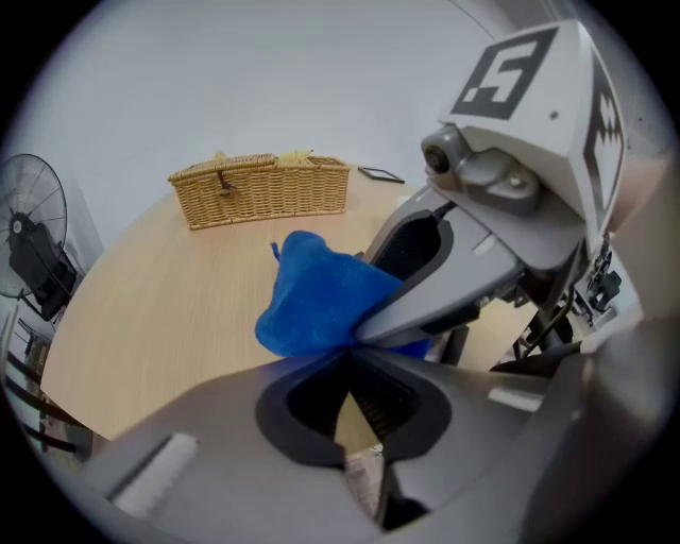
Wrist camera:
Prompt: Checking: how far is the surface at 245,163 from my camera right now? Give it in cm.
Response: 19

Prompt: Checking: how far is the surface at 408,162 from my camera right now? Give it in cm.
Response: 87

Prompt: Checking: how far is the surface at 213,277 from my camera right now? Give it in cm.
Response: 16

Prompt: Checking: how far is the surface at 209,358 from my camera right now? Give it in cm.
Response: 10

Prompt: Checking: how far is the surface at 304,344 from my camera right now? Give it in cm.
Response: 11

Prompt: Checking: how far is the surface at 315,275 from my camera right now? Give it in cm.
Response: 11

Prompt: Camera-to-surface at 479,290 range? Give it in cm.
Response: 7

